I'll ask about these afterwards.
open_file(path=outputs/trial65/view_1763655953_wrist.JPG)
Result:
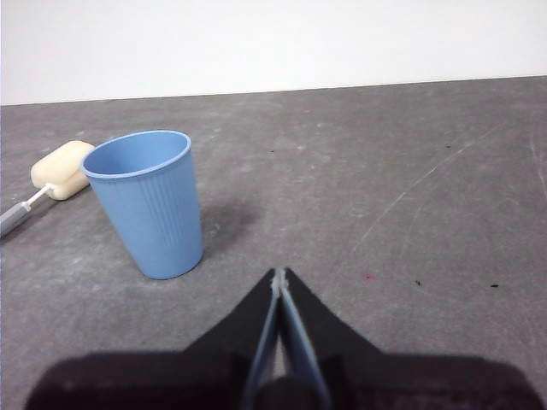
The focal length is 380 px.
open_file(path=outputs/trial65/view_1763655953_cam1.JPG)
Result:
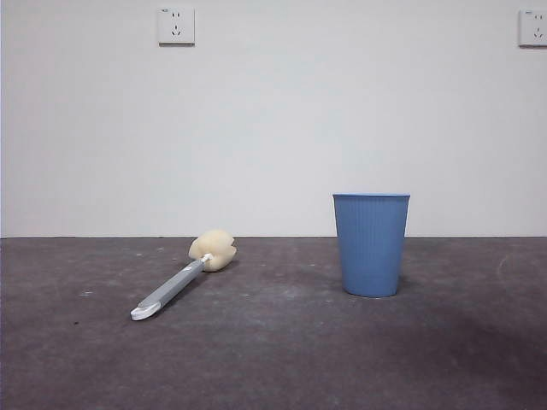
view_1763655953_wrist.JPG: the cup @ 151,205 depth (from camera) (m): 0.27
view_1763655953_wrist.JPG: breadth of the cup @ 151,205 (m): 0.07
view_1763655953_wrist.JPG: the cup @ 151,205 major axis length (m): 0.12
